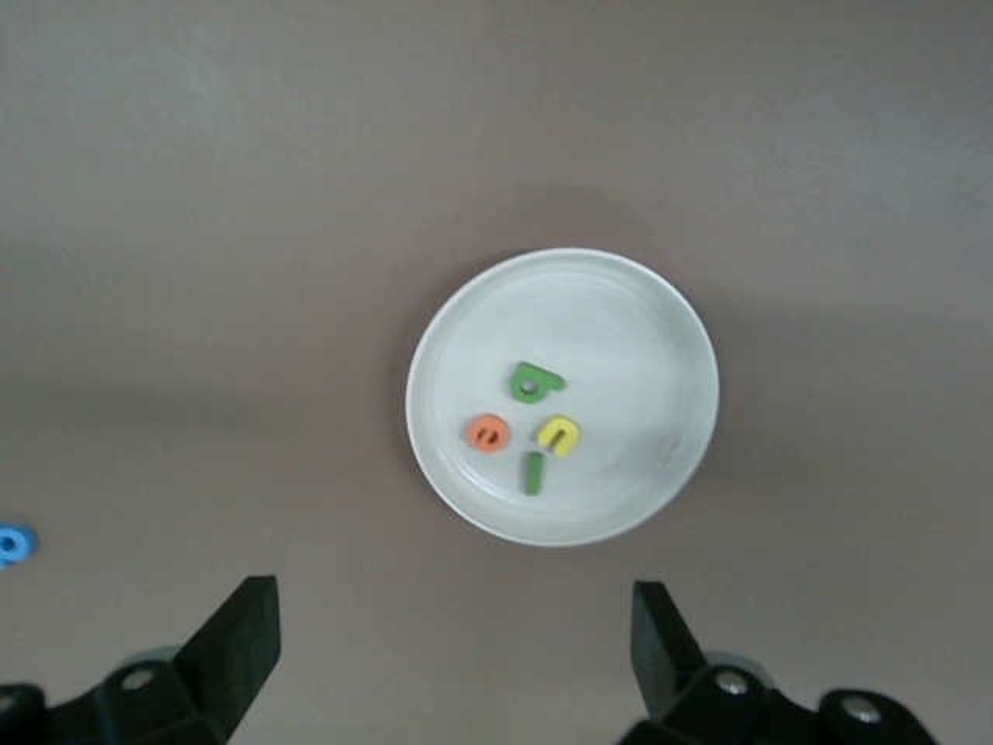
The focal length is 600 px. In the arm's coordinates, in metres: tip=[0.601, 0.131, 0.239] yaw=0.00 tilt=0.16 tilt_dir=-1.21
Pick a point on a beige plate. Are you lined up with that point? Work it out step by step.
Beige plate: at (643, 349)
Spot straight below the gripper: (458, 372)
Error right in the picture ~ 0.120 m
Error up in the picture ~ 0.011 m
Picture right, in the arm's axes = (cos(yaw), sin(yaw)) = (cos(0.00), sin(0.00)) = (1.000, 0.000)
Picture up, in the arm's axes = (-sin(yaw), cos(yaw)) = (0.000, 1.000)
Move = error right * picture right + error up * picture up = 0.120 * (1.000, 0.000) + 0.011 * (0.000, 1.000) = (0.120, 0.011) m
Target = tip + move = (0.601, 0.131) + (0.120, 0.011) = (0.721, 0.142) m
Length of the move = sqrt(0.120**2 + 0.011**2) = 0.121 m
Lined up (within 0.02 m)? 0.121 >= 0.02, so no
